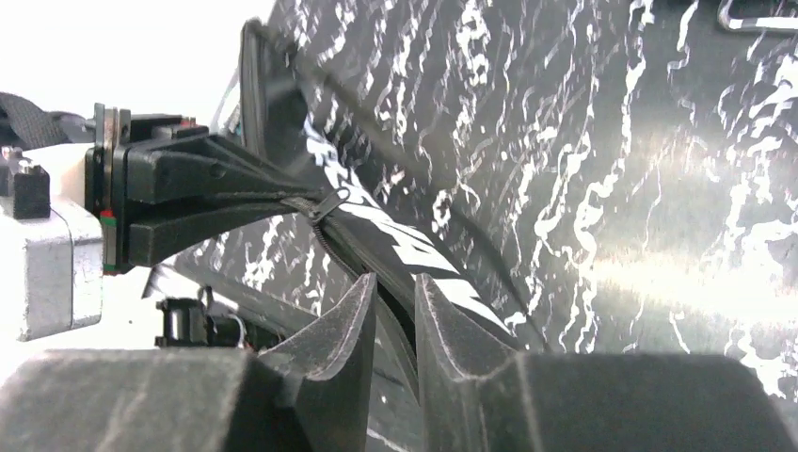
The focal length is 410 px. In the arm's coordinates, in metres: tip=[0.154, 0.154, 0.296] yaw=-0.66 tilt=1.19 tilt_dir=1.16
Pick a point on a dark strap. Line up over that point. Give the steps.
Dark strap: at (37, 129)
Where the gripper would land: (556, 316)
Gap right in the image ≈ -0.131 m
Gap up in the image ≈ 0.066 m
Image right, in the arm's axes = (cos(yaw), sin(yaw)) = (cos(-0.66), sin(-0.66)) = (0.790, -0.613)
Image up, in the arm's axes = (-sin(yaw), cos(yaw)) = (0.613, 0.790)
Move = gap right * image right + gap up * image up = -0.131 * (0.790, -0.613) + 0.066 * (0.613, 0.790) = (-0.063, 0.132) m
New position = tip + move = (0.154, 0.154) + (-0.063, 0.132) = (0.091, 0.286) m
Distance to move = sqrt((-0.063)^2 + 0.132^2) = 0.146 m
Lined up to begin with (within 0.02 m)? 0.146 >= 0.02, so no
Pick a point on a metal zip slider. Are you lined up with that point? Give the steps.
Metal zip slider: at (330, 202)
Where the gripper would land: (556, 316)
Gap right in the image ≈ -0.060 m
Gap up in the image ≈ 0.051 m
Image right, in the arm's axes = (cos(yaw), sin(yaw)) = (cos(-0.66), sin(-0.66)) = (0.790, -0.613)
Image up, in the arm's axes = (-sin(yaw), cos(yaw)) = (0.613, 0.790)
Move = gap right * image right + gap up * image up = -0.060 * (0.790, -0.613) + 0.051 * (0.613, 0.790) = (-0.016, 0.077) m
New position = tip + move = (0.154, 0.154) + (-0.016, 0.077) = (0.138, 0.231) m
Distance to move = sqrt((-0.016)^2 + 0.077^2) = 0.079 m
Lined up (within 0.02 m)? 0.079 >= 0.02, so no
